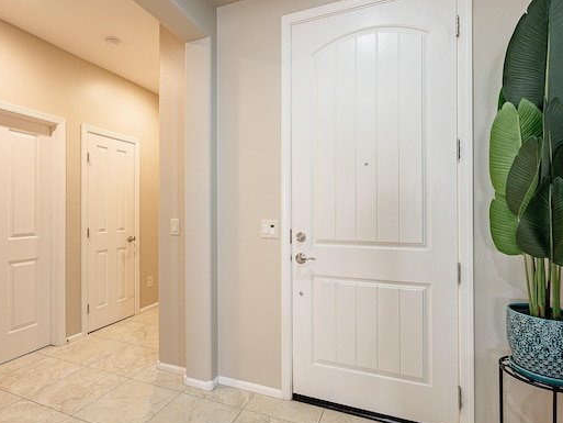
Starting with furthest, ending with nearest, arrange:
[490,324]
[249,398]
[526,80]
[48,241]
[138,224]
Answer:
[138,224], [48,241], [249,398], [490,324], [526,80]

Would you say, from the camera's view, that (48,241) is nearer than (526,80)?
No

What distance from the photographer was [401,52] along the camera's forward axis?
1752 mm

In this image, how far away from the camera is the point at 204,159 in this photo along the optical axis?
205 cm

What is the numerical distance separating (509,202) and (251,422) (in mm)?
1667

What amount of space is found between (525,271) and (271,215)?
1289 millimetres

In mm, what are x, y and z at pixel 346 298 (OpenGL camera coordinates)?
(370, -505, -1859)

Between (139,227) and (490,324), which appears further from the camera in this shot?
(139,227)

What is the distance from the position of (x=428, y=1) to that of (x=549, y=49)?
2.32 ft

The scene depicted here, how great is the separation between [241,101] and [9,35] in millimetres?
1980

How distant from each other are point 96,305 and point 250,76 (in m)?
2.66

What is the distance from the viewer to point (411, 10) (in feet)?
5.72

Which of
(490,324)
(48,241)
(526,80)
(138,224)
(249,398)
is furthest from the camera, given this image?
(138,224)

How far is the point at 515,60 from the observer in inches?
53.7

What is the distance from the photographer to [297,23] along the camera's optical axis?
195 cm

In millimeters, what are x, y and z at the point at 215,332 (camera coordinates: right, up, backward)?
(-458, -829, -2116)

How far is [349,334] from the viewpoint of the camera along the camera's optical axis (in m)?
1.85

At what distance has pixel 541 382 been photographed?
1.24 m

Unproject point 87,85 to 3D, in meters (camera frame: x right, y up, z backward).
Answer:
(-1.90, 1.23, -2.93)

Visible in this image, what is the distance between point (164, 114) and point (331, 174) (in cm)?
136

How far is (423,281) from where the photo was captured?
173cm

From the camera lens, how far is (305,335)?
6.35 ft

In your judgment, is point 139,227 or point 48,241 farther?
point 139,227
